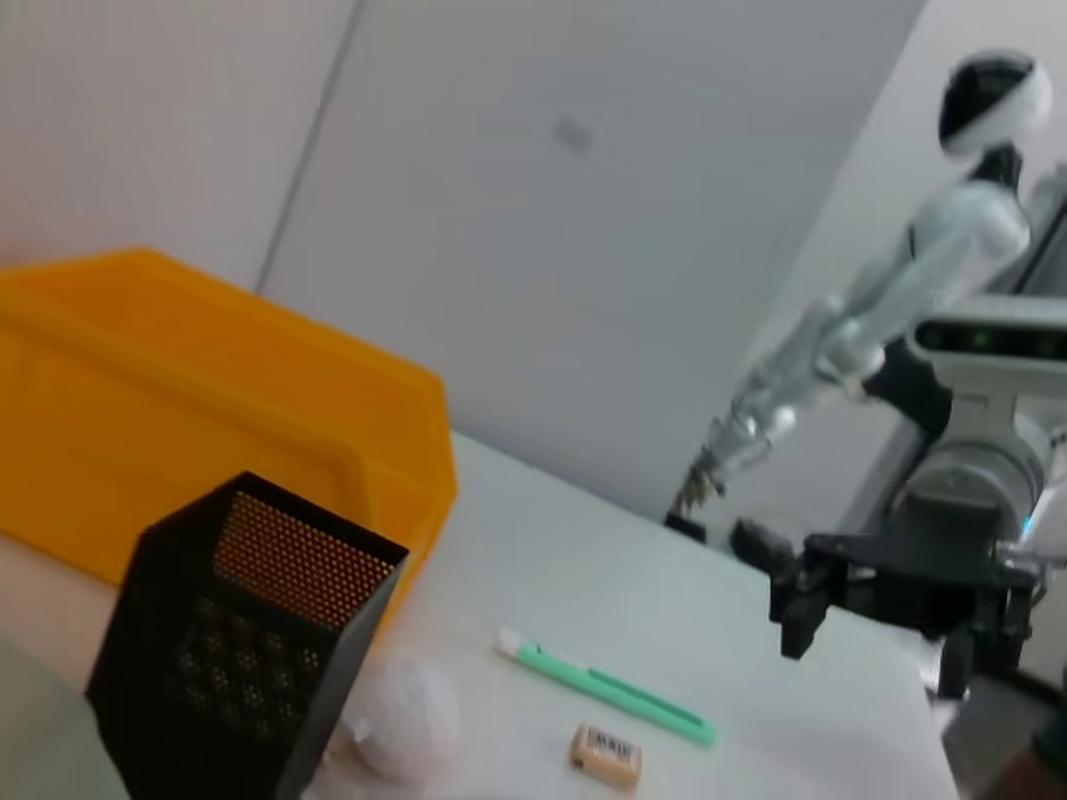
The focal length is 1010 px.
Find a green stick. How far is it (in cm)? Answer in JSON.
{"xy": [609, 694], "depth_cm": 54.6}
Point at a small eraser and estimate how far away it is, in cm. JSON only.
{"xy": [606, 754], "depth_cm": 48.3}
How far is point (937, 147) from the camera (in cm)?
231.4
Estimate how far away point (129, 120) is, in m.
0.583
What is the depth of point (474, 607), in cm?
58.6
